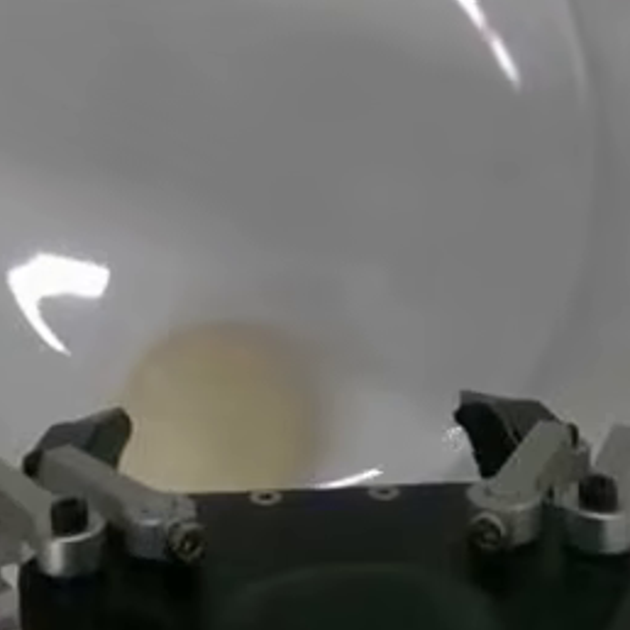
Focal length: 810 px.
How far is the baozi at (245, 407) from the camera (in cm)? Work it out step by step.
Physical size ≈ 7.8 cm
Endpoints: (125, 407), (318, 407)
Size in the image = 318 - 125 = 193 px
Depth = focal length * physical size / size in the image = 810 * 7.8 / 193 = 32.7 cm
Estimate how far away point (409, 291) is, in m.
0.33
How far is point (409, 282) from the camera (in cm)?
33.1
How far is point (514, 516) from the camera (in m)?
0.15
